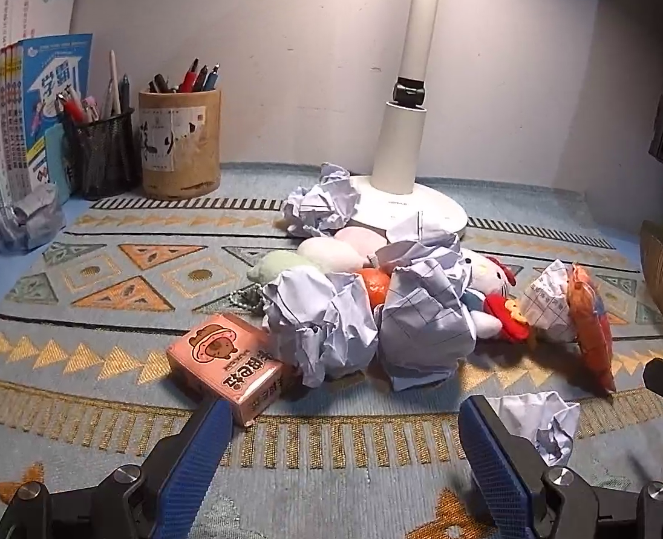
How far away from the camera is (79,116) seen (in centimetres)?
33.7

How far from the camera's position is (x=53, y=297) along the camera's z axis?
0.228 metres

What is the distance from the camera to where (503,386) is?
0.668 feet

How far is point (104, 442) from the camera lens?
0.144m

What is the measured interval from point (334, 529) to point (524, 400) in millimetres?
96

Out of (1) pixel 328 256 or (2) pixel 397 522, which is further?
(1) pixel 328 256

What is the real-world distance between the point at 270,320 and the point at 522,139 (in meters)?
0.459

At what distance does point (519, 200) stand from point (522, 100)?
0.146 meters

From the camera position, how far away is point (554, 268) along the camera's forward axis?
22.7 centimetres

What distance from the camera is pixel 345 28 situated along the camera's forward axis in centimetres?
37.8

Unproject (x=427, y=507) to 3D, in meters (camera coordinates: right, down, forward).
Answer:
(0.043, 0.105, 0.137)

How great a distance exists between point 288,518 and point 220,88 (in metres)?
0.448

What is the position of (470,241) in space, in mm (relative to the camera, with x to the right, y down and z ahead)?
(144, -30, 370)

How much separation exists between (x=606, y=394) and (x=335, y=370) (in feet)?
0.638

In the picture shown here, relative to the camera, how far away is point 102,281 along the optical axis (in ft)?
0.828

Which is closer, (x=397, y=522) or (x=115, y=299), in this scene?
(x=397, y=522)

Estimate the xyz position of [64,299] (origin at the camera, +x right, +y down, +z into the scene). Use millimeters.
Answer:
(-202, 18, 228)

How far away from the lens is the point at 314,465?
0.153 metres

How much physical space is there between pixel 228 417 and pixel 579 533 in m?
0.106

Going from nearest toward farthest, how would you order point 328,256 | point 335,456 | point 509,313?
1. point 335,456
2. point 509,313
3. point 328,256

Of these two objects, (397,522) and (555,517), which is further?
(397,522)

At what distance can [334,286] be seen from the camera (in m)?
0.202

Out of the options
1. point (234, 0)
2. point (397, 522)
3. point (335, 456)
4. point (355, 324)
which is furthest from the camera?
point (234, 0)
